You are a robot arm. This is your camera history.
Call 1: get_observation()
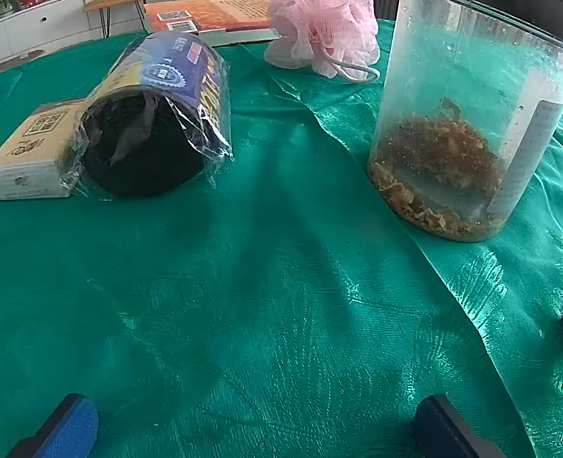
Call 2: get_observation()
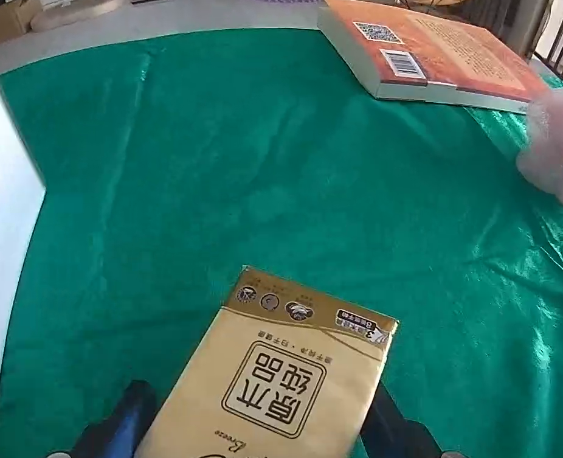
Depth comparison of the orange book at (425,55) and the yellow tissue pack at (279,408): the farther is the orange book.
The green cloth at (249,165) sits 0.193 meters from the camera.
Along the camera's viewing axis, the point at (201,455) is 0.080 meters out.
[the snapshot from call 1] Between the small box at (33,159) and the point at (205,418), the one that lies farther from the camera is the small box at (33,159).
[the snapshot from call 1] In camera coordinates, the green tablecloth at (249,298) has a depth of 0.140 meters.
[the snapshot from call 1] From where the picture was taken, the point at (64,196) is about 0.180 meters away.
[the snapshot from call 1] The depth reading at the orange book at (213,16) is 0.361 meters.
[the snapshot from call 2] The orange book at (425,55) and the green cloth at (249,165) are 0.173 meters apart.
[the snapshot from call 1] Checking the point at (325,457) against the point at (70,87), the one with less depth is the point at (325,457).
